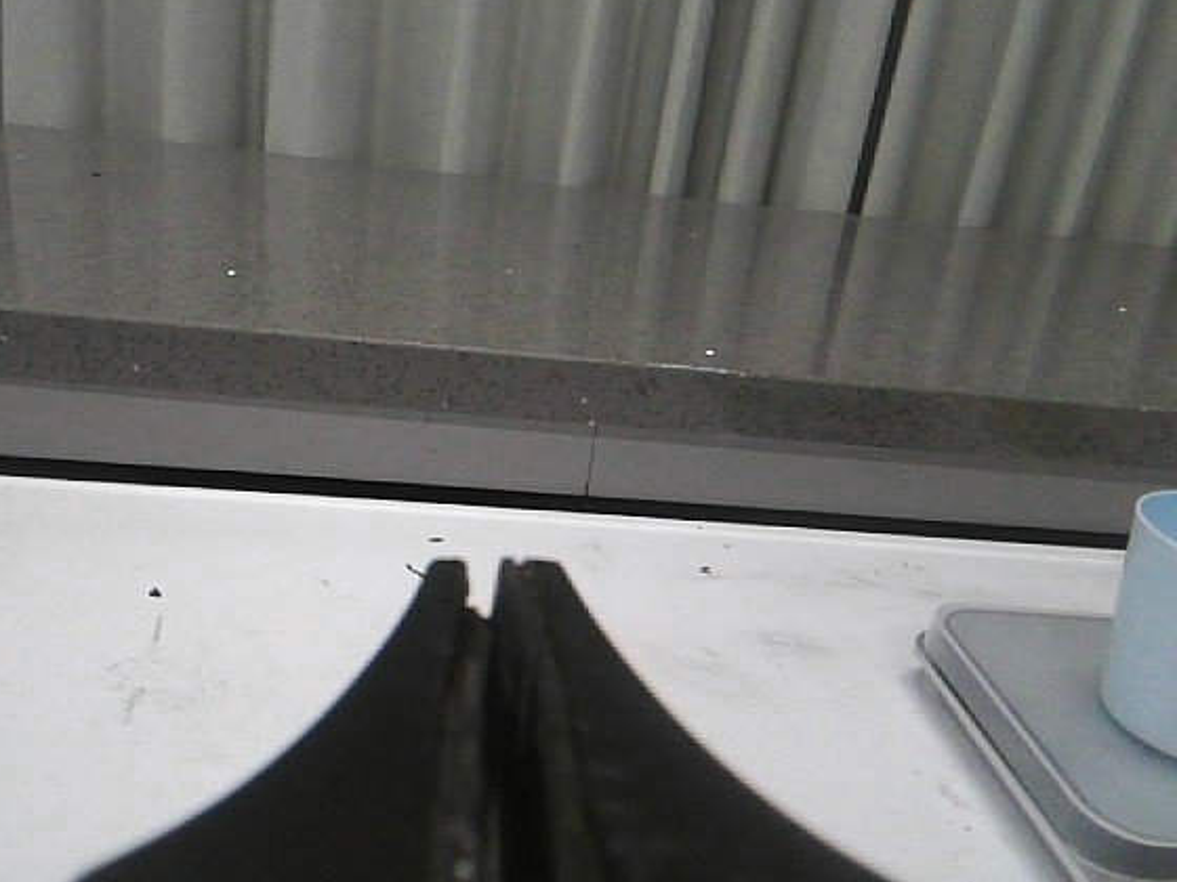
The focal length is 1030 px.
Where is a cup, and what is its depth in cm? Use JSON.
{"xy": [1142, 656], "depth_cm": 38.5}
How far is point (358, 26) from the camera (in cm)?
113.8
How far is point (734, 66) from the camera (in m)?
1.191
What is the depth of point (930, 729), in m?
0.450
